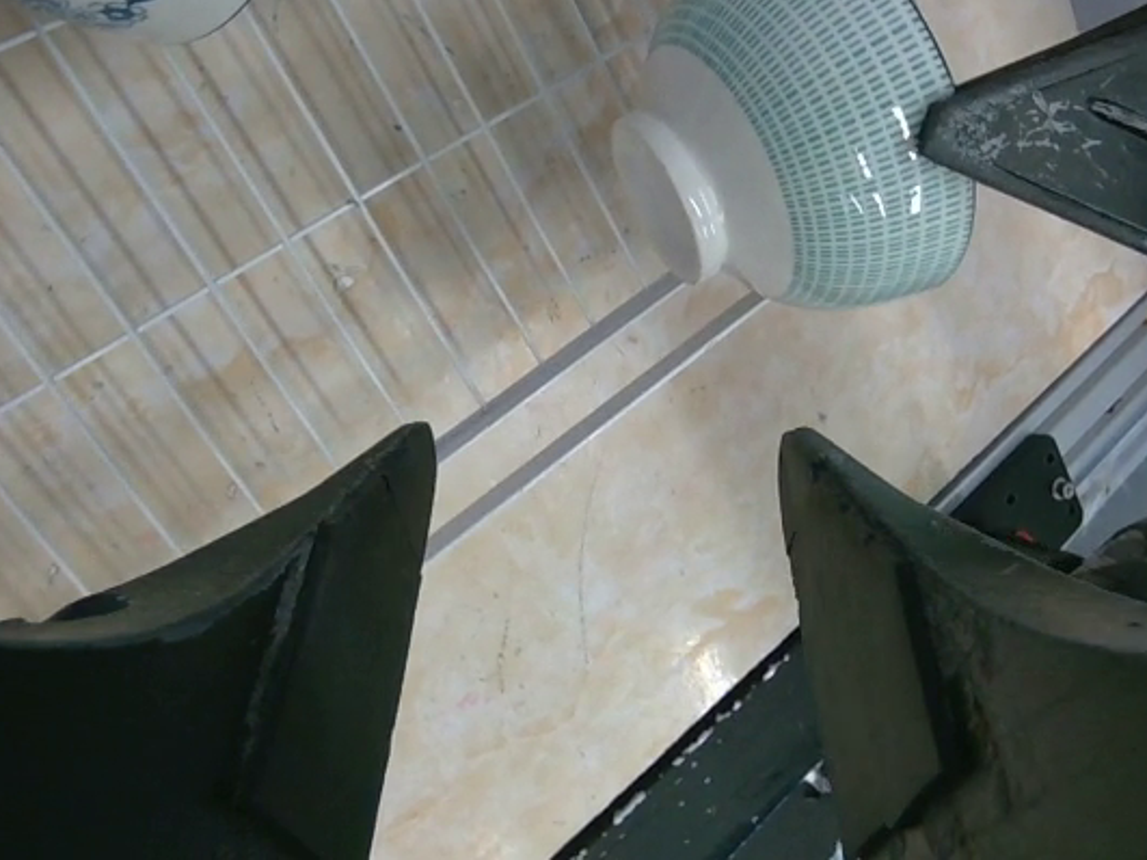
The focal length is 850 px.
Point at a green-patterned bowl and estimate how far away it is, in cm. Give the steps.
Location: (772, 167)
Edges: (616, 151), (948, 80)
Size in pixels = √((948 − 616)² + (151 − 80)²) = 340 px
Real size ≈ 8.6 cm
Depth = focal length × real size ÷ size in pixels = 850 × 8.6 ÷ 340 = 21.5 cm
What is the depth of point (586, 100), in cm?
36.2
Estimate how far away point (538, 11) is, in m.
0.350
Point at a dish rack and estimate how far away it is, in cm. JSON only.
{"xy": [139, 314], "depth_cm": 29.1}
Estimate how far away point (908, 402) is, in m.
0.458
